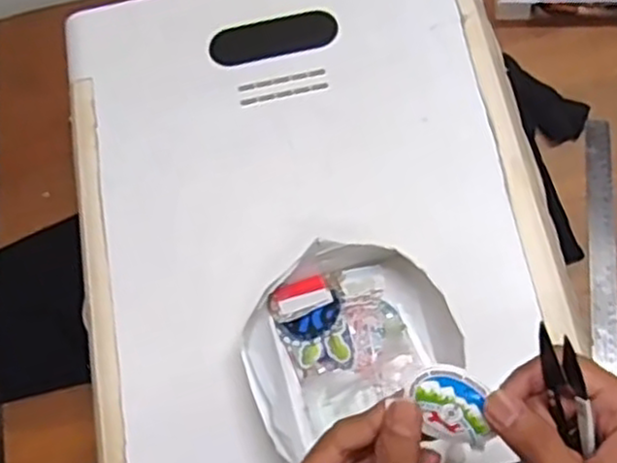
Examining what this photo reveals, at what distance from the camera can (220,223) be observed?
64.8 centimetres

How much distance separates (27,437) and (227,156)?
36.6cm

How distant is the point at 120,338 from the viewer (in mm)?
616

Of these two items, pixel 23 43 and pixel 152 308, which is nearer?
pixel 152 308

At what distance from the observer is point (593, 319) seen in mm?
724

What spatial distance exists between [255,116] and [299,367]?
0.241 metres

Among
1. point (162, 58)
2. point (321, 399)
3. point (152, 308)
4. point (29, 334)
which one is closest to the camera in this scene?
point (321, 399)

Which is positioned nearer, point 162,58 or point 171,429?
point 171,429

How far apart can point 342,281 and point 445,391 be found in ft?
0.794

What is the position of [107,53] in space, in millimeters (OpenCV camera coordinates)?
(-192, -170, 723)

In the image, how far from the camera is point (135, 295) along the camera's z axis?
24.71 inches

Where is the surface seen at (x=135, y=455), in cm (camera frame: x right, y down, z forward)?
(-13.7, 17.9, 58.2)

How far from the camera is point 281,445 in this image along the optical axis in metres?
0.515

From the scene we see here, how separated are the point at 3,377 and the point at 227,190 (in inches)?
13.75

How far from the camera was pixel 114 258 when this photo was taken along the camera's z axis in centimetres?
64.4

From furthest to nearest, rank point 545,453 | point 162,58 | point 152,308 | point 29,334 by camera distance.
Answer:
point 29,334 > point 162,58 > point 152,308 > point 545,453

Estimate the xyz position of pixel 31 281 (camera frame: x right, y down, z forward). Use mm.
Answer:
(-308, 56, 836)

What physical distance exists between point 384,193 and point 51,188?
44.3cm

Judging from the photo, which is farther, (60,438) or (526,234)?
(60,438)

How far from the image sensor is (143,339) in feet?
2.010

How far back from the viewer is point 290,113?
2.216 ft

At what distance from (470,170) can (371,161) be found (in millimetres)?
89

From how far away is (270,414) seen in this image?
52.2cm
